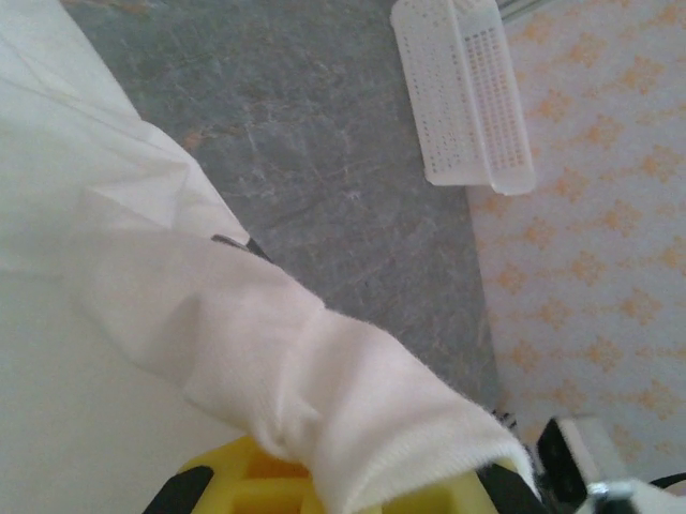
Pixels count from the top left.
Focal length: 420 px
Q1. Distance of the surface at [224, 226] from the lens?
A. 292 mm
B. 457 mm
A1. A

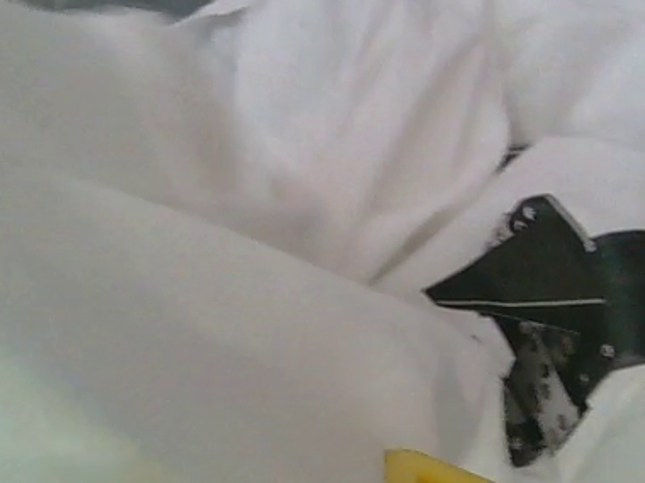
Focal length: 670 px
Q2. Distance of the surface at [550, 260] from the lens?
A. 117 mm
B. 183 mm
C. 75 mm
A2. B

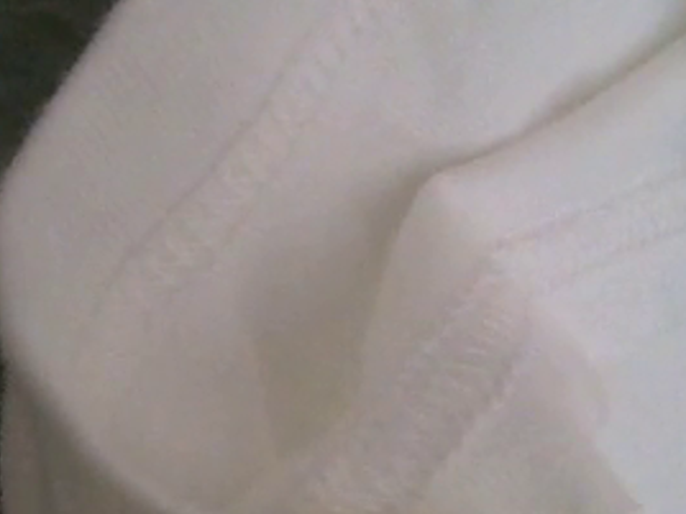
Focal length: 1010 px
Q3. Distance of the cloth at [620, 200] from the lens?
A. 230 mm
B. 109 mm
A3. B

